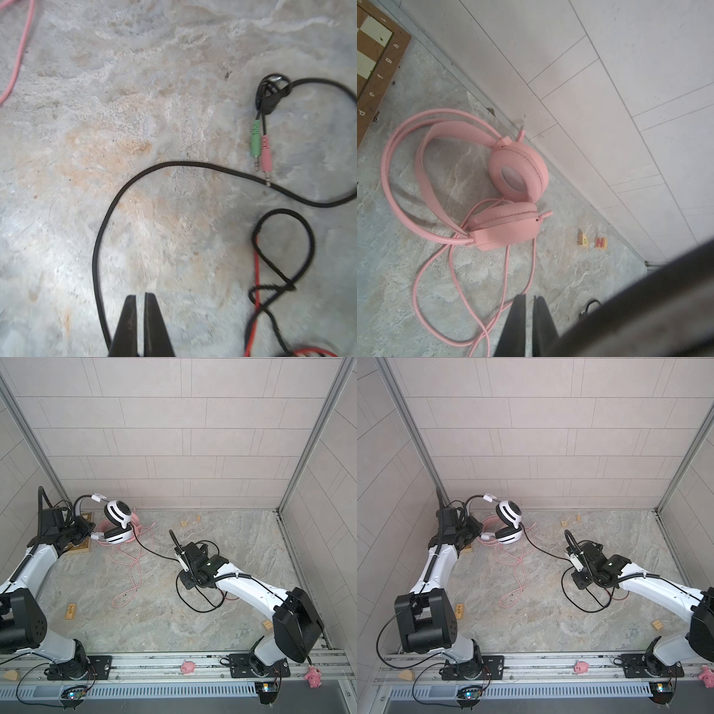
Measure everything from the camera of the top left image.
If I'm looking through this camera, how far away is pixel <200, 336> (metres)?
Close to 0.204 metres.
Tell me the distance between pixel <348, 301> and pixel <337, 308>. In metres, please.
Around 0.014 metres.
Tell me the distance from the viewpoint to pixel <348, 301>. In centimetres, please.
About 23.9 centimetres from the camera.
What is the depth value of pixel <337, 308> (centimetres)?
Looks like 23.5 centimetres.
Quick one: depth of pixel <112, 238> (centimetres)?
I'd estimate 19.6 centimetres.
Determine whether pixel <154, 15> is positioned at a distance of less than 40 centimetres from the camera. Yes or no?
Yes
